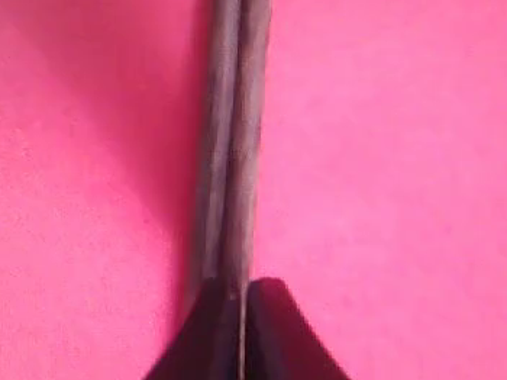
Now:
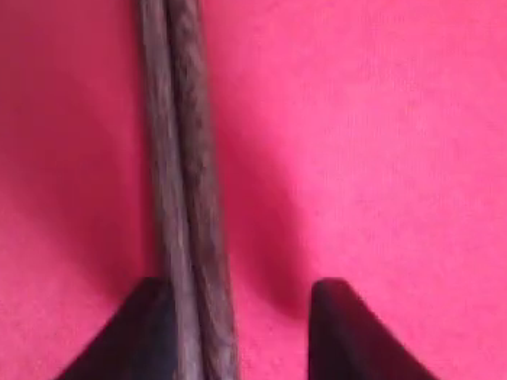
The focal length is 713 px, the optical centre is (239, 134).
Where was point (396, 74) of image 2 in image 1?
[454, 130]
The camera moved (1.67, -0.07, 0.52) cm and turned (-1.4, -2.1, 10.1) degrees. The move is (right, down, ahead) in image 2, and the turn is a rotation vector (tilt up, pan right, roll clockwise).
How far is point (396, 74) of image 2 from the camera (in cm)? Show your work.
Same point in image 1: (454, 130)
Lens distortion: small
Corrected for the turn = (454, 130) rotated by (1.4, 2.1, -10.1) degrees = (477, 72)
Disparity in x = 477 − 396 = 81 px
Pixels from centre = 477 − 239 = 238 px
Depth = (focal length × move right − pixels from centre × move ahead) / disparity = (713 × 1.67 − 238 × 0.52) / 81 = (1190.71 − 123.76) / 81 = 1066.95 / 81 = 13.2 cm
